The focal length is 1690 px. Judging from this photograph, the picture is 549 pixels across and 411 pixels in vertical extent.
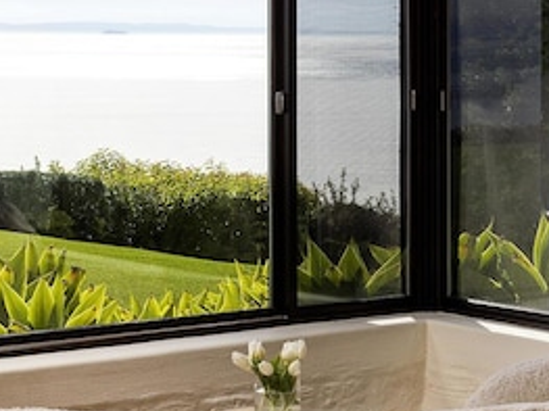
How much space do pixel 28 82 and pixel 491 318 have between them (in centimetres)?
207

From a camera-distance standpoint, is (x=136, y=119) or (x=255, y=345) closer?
(x=255, y=345)

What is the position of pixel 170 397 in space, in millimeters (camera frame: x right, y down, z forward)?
(-367, 676, 5939)

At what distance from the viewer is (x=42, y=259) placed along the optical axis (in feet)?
19.5

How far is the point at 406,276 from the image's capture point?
6.84 metres

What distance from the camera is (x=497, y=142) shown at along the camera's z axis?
6.64 meters

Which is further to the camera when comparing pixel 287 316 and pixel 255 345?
pixel 287 316

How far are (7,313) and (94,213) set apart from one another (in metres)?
0.49

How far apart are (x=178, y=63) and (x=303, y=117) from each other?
567 mm

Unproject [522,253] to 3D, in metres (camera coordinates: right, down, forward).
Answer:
(0.96, 0.19, 6.58)

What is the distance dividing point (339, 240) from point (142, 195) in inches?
35.5

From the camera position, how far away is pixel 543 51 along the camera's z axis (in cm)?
644

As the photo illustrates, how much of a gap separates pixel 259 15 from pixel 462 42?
0.86 meters

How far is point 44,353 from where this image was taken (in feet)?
19.0

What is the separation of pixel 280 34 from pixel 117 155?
818 mm

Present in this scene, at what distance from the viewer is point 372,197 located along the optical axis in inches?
265

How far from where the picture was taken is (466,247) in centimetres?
678

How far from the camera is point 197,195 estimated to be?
631 cm

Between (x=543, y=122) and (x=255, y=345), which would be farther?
(x=543, y=122)

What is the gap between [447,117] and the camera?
268 inches

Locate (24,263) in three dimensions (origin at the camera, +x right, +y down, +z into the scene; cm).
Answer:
(-88, 20, 589)
